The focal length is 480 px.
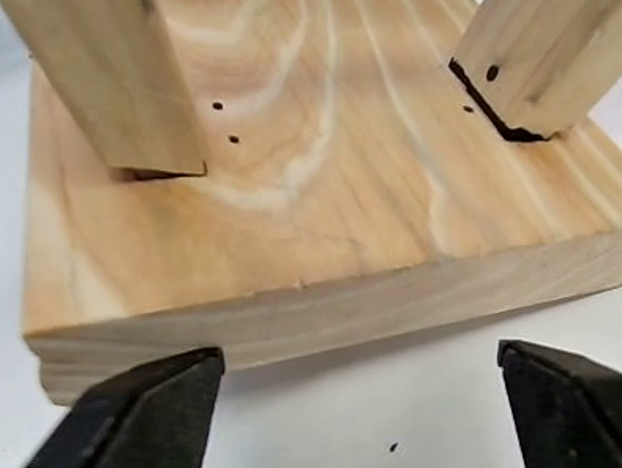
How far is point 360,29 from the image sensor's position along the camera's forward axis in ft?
0.598

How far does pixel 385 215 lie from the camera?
0.116 meters

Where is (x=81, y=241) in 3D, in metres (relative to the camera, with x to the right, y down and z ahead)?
(-0.046, 0.002, 0.105)

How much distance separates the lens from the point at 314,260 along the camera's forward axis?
0.344ft

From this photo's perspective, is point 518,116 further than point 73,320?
Yes

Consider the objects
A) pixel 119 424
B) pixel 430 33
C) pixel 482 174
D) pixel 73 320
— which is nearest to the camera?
pixel 119 424

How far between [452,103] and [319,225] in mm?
72

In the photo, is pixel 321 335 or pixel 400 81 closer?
pixel 321 335

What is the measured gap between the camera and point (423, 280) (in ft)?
0.363

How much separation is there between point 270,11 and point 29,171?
101 millimetres

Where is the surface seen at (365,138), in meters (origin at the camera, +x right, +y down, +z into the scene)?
(0.015, -0.026, 0.136)

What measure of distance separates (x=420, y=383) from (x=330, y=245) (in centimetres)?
5.6

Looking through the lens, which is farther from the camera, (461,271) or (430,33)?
(430,33)

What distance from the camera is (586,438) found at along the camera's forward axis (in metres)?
0.060

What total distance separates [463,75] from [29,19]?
0.397 ft

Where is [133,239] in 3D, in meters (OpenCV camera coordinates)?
(-0.036, 0.002, 0.106)

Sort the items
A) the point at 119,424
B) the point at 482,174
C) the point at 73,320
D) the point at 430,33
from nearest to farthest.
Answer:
1. the point at 119,424
2. the point at 73,320
3. the point at 482,174
4. the point at 430,33

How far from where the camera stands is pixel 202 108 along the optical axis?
138 mm

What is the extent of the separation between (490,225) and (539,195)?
2.1cm

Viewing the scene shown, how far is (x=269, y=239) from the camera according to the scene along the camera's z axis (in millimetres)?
108

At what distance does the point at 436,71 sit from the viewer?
167 millimetres

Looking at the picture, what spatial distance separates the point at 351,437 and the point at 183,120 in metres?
0.091

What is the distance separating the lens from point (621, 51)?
127 millimetres
